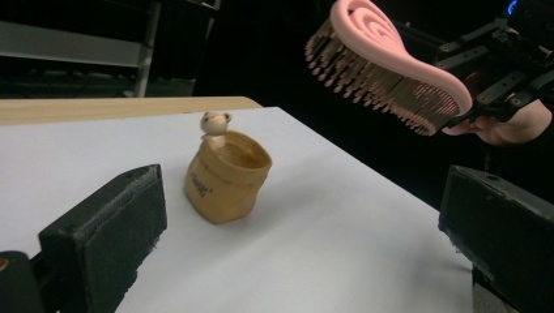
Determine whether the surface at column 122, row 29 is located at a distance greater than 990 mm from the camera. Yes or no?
Yes.
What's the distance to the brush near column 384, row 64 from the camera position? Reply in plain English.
117 mm.
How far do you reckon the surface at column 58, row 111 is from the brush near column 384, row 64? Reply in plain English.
Just about 447 mm.
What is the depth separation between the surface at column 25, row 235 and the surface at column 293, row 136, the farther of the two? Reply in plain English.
Approximately 376 mm.
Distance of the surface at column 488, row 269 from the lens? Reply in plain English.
72 mm.
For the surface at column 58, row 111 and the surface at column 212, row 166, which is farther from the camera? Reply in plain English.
The surface at column 58, row 111 is deeper.
